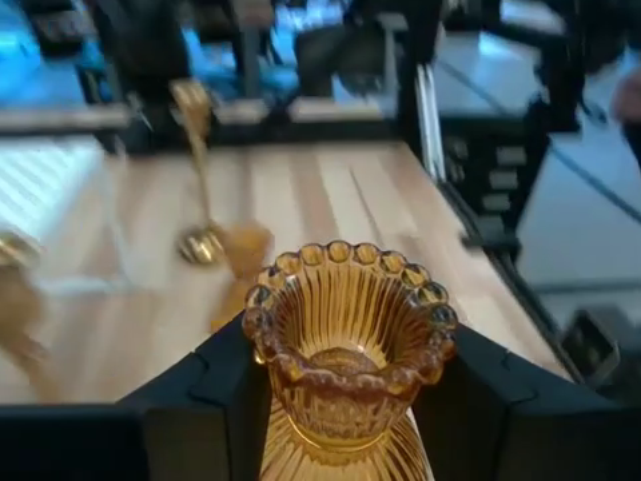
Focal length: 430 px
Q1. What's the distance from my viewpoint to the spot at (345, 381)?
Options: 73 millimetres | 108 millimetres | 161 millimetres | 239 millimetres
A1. 73 millimetres

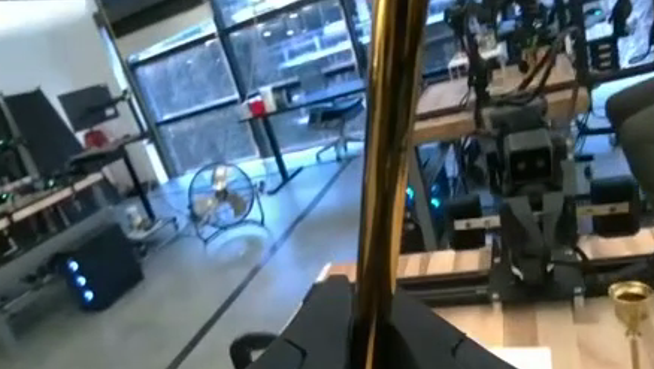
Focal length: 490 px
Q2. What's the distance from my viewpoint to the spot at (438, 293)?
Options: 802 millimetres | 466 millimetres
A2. 802 millimetres

